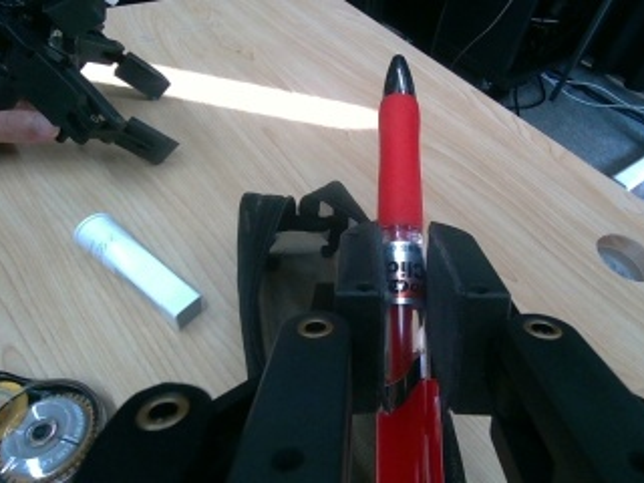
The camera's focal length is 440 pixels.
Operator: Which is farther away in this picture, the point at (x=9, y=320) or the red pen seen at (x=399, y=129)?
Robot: The point at (x=9, y=320).
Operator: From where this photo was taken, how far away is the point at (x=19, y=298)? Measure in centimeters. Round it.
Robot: Approx. 27 cm.
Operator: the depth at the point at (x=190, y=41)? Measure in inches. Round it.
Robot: Approx. 19 in.
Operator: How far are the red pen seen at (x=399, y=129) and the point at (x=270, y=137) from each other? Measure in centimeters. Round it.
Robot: Approx. 26 cm.
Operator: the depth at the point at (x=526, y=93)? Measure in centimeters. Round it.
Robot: Approx. 164 cm.
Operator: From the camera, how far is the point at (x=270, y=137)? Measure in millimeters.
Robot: Approx. 389 mm.
